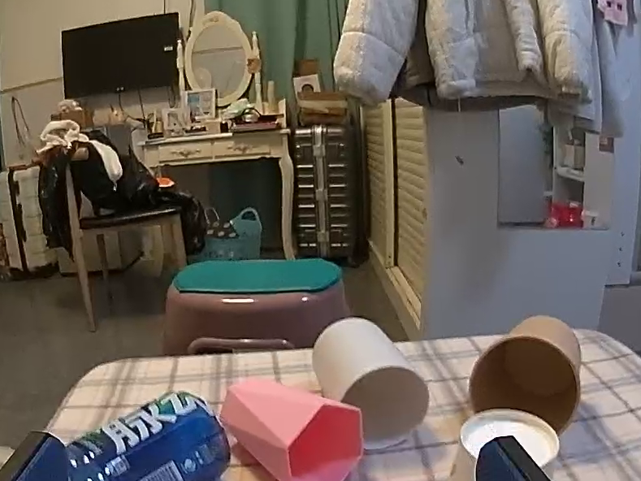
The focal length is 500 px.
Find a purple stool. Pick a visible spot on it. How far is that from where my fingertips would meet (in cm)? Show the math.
Where the fingertips would meet: at (270, 425), depth ≈ 13.1 cm
Purple stool: at (223, 306), depth ≈ 83.8 cm
Forward = object depth − fingertip depth = 83.8 − 13.1 = 70.7 cm
Right of the fingertips ≈ -7.9 cm
Down from the fingertips ≈ -1.6 cm
Distance = √(forward² + right² + down²) = √(70.7² + (-7.9)² + (-1.6)²) = 71.2 cm
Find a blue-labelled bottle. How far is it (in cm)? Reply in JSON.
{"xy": [133, 471], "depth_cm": 26.3}
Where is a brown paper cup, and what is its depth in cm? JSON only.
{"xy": [530, 369], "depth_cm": 38.8}
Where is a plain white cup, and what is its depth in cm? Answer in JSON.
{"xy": [359, 365], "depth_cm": 34.5}
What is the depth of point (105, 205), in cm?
185.9
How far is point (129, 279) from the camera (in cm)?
254.8
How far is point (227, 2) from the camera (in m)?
2.478
